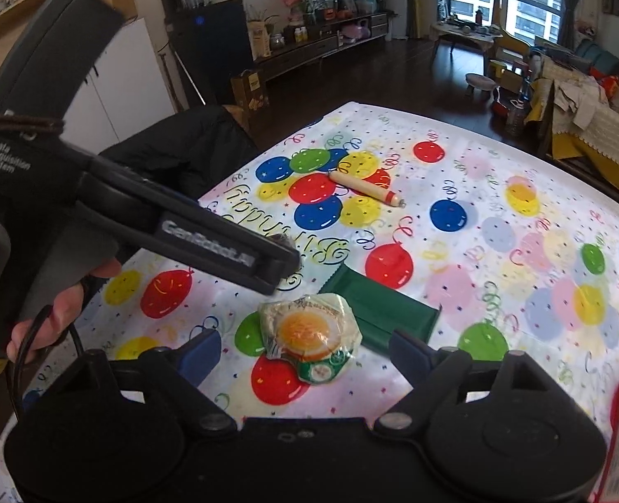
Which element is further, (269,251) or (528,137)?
(528,137)

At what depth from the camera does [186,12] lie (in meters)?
1.41

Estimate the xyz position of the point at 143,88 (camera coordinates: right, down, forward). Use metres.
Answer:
(-0.946, -0.945, 1.397)

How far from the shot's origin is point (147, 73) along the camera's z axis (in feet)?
4.47

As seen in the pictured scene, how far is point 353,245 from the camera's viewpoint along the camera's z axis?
0.26m

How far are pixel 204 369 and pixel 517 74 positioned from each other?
9.833ft

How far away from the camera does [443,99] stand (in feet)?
6.81

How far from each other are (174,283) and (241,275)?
0.560 ft

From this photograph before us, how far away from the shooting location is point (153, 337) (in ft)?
0.72

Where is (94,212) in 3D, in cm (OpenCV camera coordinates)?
(-7.1, -1.3, 8.3)

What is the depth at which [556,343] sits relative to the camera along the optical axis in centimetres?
17.9

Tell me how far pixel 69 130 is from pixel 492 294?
1.81 meters

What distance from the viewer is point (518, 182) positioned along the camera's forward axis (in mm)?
300

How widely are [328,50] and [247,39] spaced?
43.39 inches

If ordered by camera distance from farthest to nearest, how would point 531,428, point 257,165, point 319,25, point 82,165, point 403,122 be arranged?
1. point 319,25
2. point 403,122
3. point 257,165
4. point 82,165
5. point 531,428

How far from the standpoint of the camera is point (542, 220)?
26.0 cm

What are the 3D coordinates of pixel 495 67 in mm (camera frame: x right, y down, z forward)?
(2082, -2085, 2534)

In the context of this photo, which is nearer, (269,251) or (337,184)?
(269,251)

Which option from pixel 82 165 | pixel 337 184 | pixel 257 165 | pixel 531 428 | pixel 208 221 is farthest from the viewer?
pixel 257 165

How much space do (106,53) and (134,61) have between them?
19.0 cm

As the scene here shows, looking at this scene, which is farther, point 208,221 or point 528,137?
point 528,137

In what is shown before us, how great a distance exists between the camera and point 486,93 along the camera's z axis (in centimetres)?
217.4

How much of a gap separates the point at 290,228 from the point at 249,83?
2007mm
